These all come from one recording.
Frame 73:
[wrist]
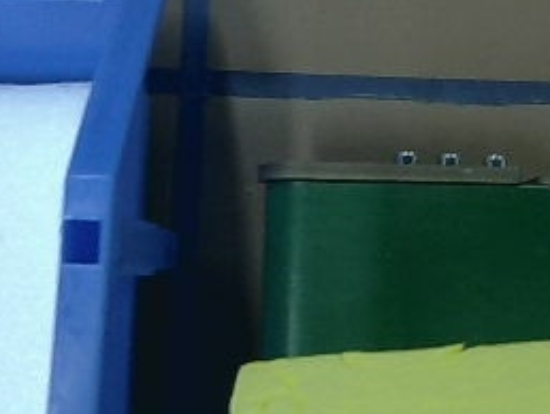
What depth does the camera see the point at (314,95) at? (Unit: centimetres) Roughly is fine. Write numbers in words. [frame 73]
Thirty-seven centimetres
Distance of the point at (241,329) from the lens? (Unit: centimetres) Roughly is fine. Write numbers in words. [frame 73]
Thirty-seven centimetres
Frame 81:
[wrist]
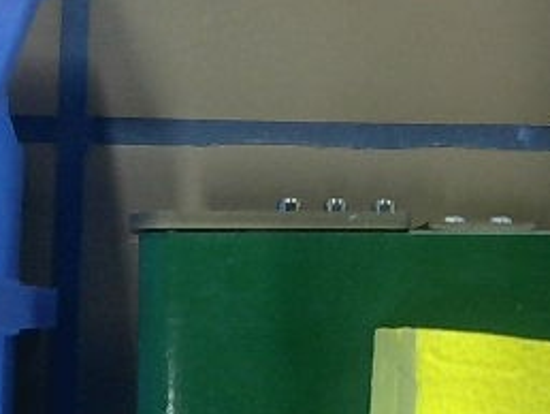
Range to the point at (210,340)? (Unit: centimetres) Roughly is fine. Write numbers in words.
Twenty-eight centimetres
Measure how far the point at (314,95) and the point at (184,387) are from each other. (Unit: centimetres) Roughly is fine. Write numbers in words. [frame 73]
Twelve centimetres
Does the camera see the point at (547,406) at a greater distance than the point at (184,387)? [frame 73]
No
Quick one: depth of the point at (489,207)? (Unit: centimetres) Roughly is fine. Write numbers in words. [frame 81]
Thirty-five centimetres
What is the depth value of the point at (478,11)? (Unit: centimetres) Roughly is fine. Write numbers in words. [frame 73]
Thirty-seven centimetres
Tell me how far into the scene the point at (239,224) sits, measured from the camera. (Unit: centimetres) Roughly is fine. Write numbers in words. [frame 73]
Thirty-seven centimetres
